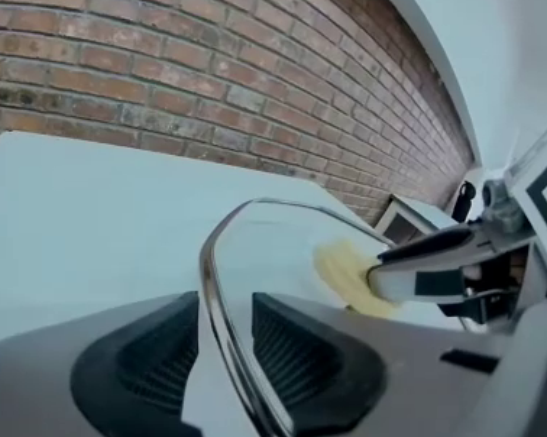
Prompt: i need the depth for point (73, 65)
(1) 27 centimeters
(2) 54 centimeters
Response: 1

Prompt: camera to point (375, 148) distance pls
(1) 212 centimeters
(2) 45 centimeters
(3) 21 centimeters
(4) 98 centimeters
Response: 4

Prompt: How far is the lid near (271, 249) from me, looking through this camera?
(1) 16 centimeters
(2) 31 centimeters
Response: 2

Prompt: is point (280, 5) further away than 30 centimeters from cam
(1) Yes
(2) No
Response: 1

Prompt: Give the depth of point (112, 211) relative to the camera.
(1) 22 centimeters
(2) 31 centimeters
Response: 1

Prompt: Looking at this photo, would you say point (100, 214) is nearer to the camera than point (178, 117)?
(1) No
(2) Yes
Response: 2

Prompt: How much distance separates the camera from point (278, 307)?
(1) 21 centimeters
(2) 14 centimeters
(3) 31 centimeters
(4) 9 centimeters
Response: 4

